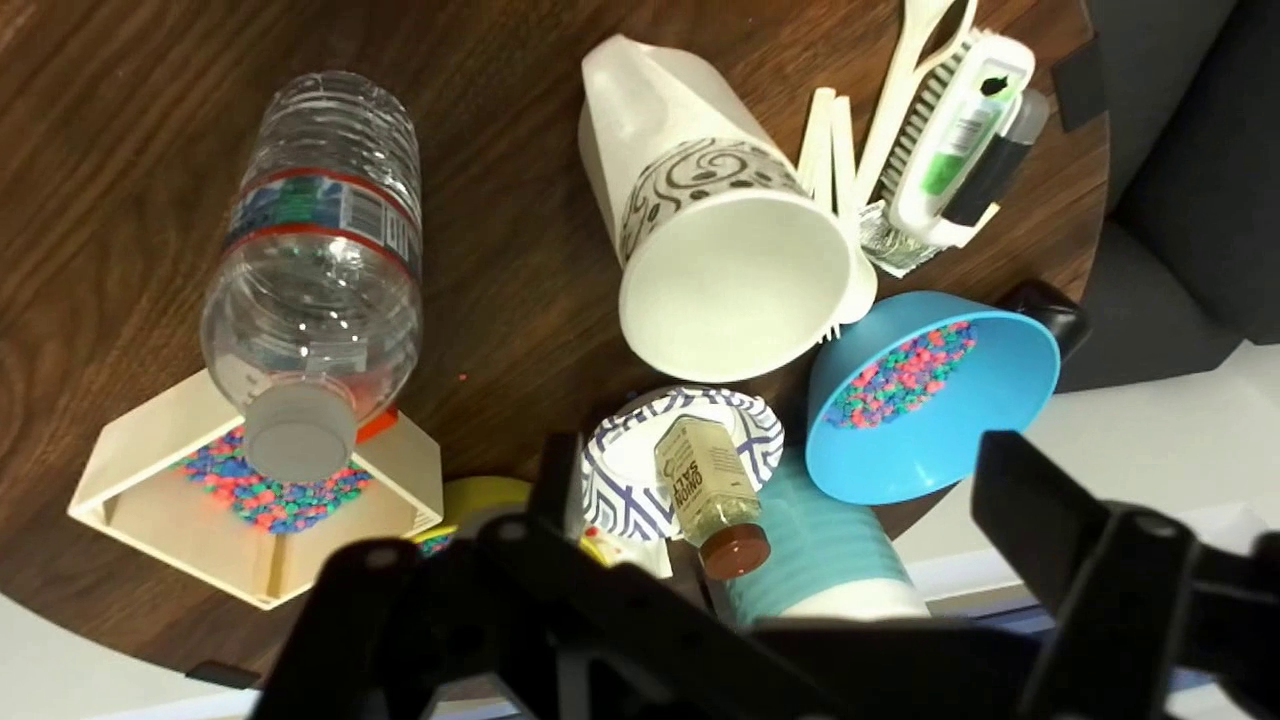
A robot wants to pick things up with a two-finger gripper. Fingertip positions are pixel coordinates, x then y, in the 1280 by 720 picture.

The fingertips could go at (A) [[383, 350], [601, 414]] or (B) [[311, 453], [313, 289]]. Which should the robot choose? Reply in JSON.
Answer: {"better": "B", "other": "finger_hits_object"}

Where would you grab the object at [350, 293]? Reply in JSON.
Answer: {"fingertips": [[171, 330], [449, 393]]}

